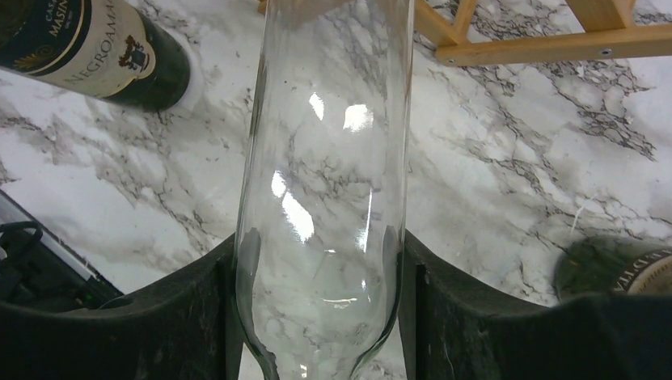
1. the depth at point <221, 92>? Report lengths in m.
0.312
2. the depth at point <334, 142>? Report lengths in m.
0.113
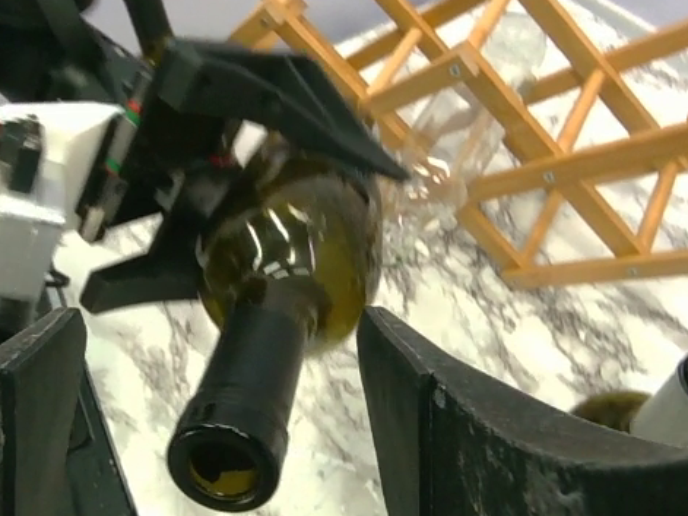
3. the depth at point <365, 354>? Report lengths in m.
0.141
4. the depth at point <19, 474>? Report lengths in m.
0.100
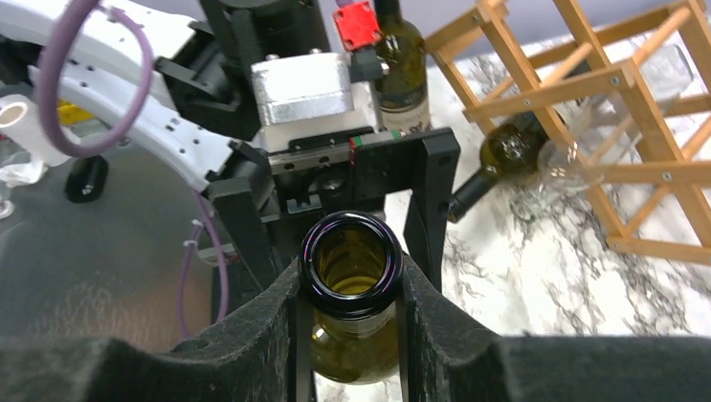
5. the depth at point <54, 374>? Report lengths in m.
0.033
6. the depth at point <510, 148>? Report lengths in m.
0.479
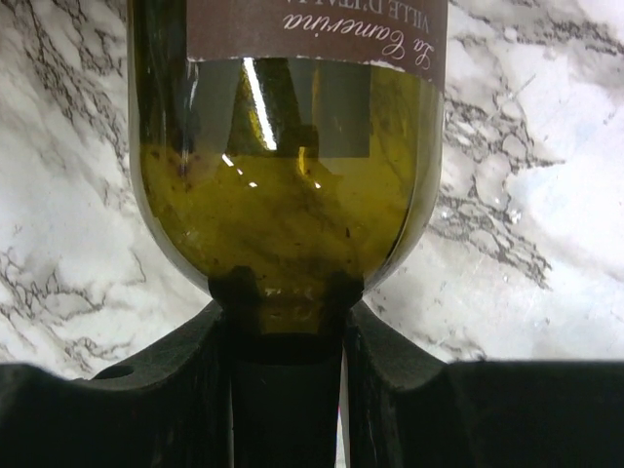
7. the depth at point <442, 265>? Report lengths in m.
0.200
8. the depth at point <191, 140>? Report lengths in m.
0.081
